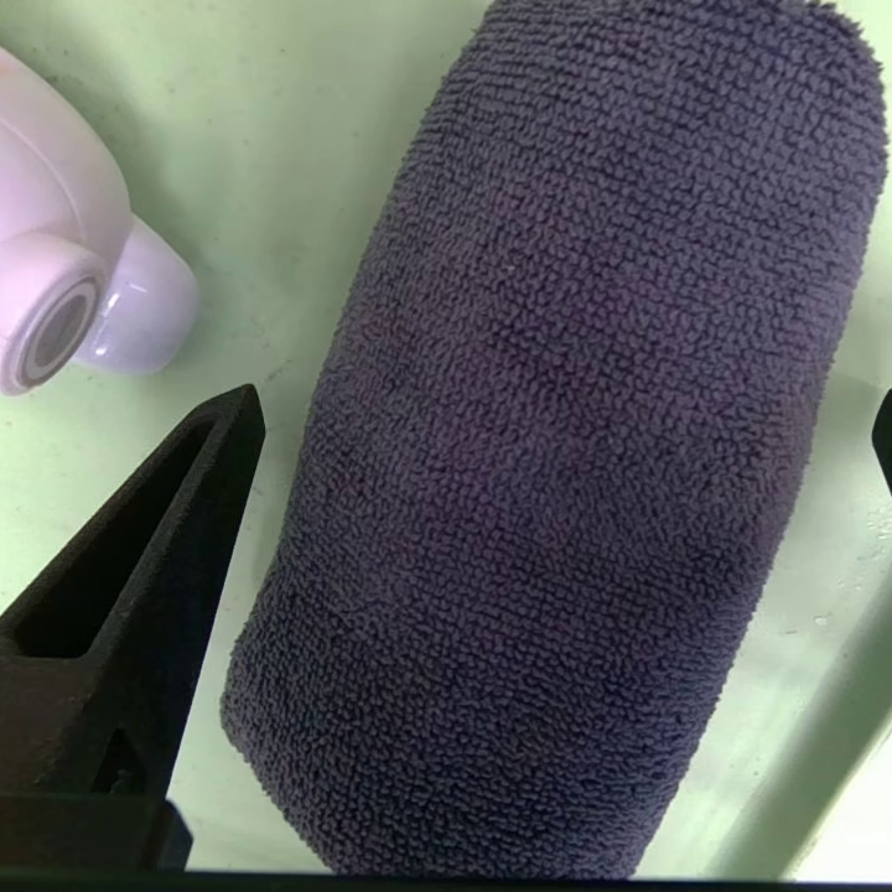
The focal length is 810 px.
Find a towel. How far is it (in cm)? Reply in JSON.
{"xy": [564, 410], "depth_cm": 8.8}
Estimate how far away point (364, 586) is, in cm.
9.9
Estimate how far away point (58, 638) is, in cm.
7.9
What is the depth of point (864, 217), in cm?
8.9
